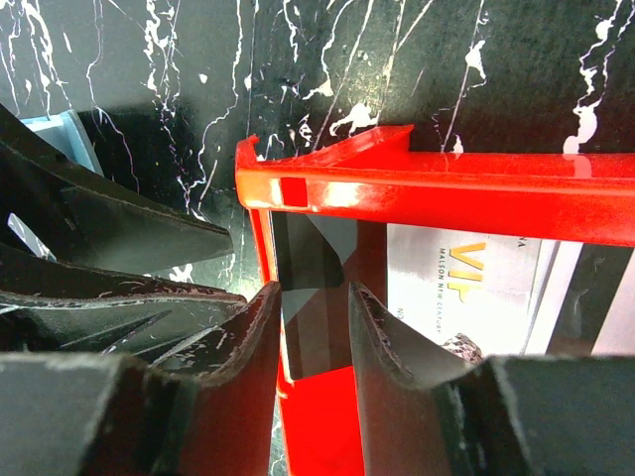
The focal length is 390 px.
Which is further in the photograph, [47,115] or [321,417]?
[47,115]

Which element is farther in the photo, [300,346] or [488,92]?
[300,346]

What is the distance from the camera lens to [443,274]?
0.151m

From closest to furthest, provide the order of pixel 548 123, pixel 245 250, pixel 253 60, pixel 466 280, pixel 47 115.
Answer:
1. pixel 548 123
2. pixel 466 280
3. pixel 253 60
4. pixel 245 250
5. pixel 47 115

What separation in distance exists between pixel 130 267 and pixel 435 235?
0.472 feet

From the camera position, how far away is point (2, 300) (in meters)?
0.105

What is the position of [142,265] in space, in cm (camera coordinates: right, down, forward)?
(-8.8, 1.1, 19.1)

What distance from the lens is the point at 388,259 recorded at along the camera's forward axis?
0.522 ft

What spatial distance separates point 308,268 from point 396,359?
0.074m

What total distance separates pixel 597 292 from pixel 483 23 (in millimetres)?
96

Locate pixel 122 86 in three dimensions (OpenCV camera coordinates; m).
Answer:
(-0.110, -0.086, 0.214)

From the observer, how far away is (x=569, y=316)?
5.28 inches

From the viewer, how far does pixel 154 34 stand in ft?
0.621

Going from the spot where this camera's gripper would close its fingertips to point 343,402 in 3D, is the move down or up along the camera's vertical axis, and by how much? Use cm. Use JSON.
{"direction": "down", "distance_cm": 4.9}

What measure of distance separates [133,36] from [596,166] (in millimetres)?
212

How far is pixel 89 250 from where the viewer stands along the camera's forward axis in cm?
17.5

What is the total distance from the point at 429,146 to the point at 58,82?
23.2cm

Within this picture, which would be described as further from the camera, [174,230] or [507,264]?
[174,230]

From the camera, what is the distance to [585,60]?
11.7 centimetres

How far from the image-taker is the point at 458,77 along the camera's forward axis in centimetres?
13.5

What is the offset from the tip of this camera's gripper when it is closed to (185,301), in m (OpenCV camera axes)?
(-0.051, 0.004, 0.001)

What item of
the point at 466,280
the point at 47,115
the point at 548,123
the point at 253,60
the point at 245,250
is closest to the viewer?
the point at 548,123

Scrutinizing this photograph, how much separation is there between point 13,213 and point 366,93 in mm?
150

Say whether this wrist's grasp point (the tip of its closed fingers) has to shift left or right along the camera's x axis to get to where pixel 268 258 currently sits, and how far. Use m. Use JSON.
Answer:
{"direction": "left", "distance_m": 0.018}

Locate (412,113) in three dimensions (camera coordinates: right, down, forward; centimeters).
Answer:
(3.4, -4.9, 14.7)

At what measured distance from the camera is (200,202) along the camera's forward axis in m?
0.219

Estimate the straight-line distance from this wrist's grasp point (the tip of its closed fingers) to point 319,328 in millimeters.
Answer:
17
